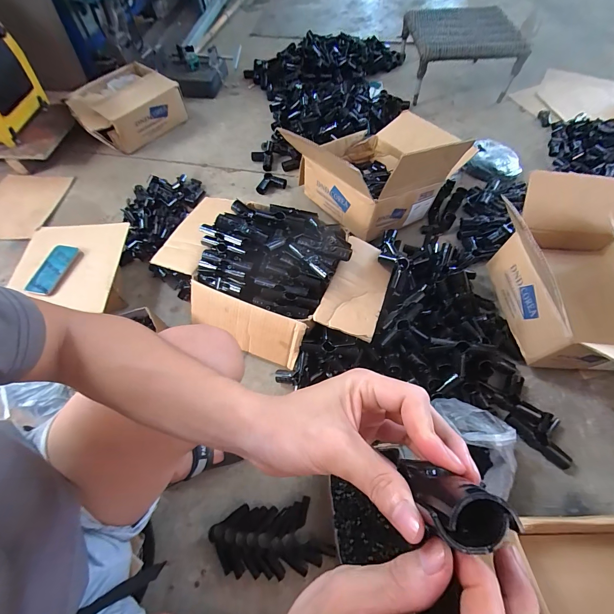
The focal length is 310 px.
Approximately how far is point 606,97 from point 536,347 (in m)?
1.330

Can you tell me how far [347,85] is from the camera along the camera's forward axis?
3.955 ft

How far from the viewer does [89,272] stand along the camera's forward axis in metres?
0.818

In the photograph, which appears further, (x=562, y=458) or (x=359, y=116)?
(x=359, y=116)

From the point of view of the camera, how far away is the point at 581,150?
1132 mm

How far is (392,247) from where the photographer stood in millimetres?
839

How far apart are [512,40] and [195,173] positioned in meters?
1.336

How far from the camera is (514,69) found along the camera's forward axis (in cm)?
124.5

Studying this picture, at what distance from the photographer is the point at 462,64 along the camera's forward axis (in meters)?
1.407

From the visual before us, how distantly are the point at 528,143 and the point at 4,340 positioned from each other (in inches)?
64.72

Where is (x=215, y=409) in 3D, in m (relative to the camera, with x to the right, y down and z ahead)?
(-0.066, 0.075, 0.224)

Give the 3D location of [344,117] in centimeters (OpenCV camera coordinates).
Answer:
(13.4, -68.2, 110.5)

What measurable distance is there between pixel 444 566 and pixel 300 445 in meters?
0.089

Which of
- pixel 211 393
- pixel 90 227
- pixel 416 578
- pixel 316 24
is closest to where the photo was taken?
pixel 416 578

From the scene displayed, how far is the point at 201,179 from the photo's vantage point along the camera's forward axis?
1138mm

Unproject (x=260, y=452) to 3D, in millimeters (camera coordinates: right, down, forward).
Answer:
(-31, 97, 206)

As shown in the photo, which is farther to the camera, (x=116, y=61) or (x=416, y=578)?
(x=116, y=61)

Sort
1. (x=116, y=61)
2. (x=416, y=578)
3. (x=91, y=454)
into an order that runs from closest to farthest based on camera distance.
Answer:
(x=416, y=578)
(x=91, y=454)
(x=116, y=61)

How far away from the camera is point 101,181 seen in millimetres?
1176

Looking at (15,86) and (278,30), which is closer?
(15,86)

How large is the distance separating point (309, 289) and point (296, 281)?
1.34 inches

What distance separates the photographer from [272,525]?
0.591 m

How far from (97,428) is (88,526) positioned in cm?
14.9
